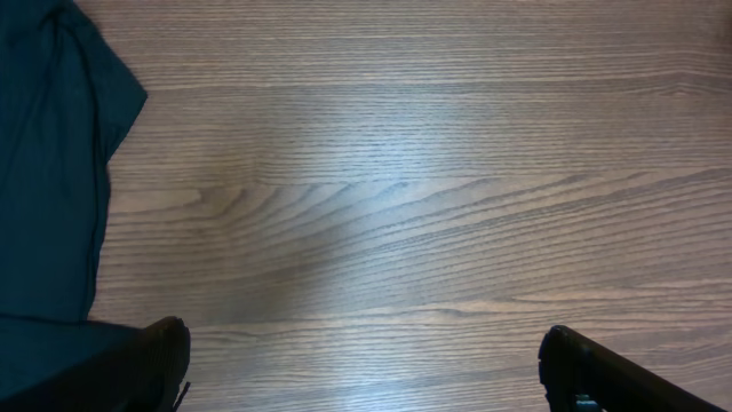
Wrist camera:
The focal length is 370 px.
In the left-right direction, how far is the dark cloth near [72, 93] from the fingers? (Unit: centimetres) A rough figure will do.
23 centimetres to the left
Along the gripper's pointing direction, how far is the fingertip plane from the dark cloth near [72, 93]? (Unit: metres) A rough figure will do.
0.23 metres
